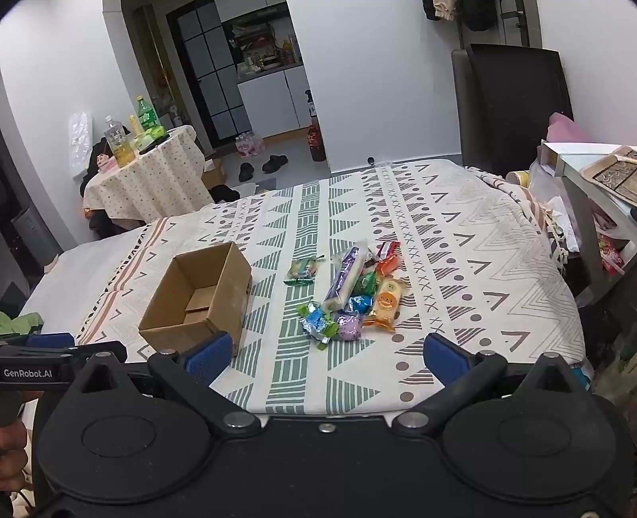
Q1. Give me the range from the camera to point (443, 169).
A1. around 72.5 centimetres

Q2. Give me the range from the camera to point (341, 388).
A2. around 37.6 centimetres

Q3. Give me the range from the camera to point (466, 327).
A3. around 39.0 centimetres

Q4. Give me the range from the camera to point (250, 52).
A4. around 254.1 centimetres

